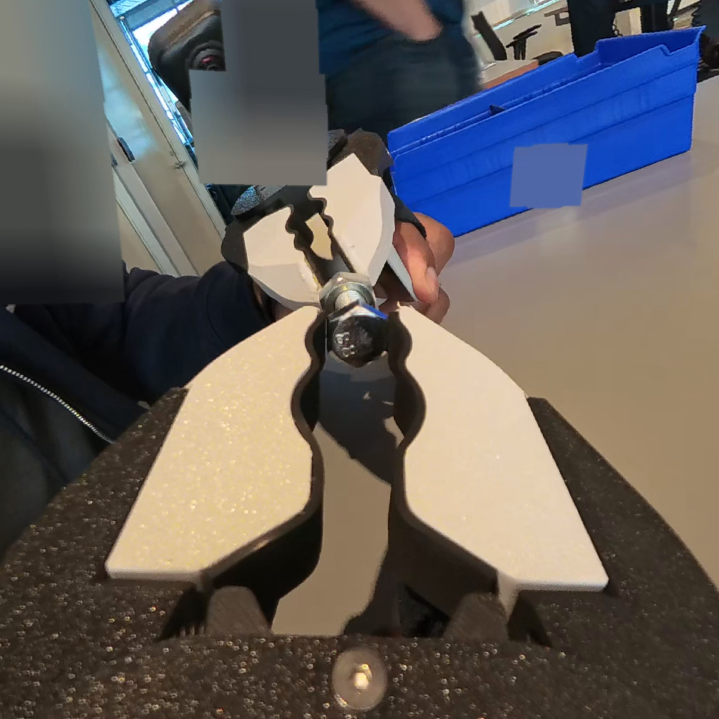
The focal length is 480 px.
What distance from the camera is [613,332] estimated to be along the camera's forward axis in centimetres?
28.5

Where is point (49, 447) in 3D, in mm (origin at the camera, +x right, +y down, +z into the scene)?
(-201, 56, 310)

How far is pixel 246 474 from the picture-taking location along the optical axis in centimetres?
7.8

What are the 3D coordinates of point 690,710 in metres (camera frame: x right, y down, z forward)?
(0.036, 0.038, 0.054)

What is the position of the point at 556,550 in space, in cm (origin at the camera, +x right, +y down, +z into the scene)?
(2.8, 2.7, 6.9)

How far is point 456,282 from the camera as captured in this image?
423 mm

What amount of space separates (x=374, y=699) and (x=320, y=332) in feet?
0.272

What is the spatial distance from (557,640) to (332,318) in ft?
0.292

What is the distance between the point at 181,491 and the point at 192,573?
14 mm

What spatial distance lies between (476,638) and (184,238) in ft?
13.023

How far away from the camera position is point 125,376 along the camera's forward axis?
397 millimetres

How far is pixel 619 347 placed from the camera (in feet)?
0.896

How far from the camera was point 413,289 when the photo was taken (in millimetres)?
207

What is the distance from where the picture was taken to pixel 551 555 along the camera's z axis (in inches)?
2.71

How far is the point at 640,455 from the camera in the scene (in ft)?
0.694

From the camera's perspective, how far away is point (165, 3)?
4.151 meters
